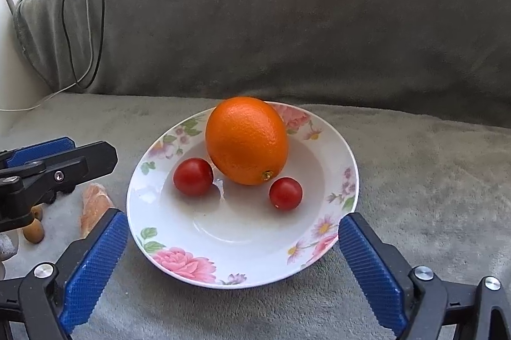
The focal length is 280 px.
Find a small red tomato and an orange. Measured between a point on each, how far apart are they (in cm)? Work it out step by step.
Small red tomato: pixel (286, 193), depth ≈ 19.6 cm
Orange: pixel (246, 138), depth ≈ 19.8 cm
Offset in the image plane ≈ 4.9 cm
Depth offset = 19.8 − 19.6 = 0.2 cm
Straight-line distance = √(offset in the image plane² + depth offset²) = √(4.9² + 0.2²) = 4.9 cm
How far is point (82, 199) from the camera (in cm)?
25.9
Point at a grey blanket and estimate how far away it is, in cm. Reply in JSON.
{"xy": [410, 19], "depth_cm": 21.5}
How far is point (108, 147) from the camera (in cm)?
14.8
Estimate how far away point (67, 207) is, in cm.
25.3
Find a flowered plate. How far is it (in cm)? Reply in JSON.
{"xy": [225, 238], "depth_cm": 19.9}
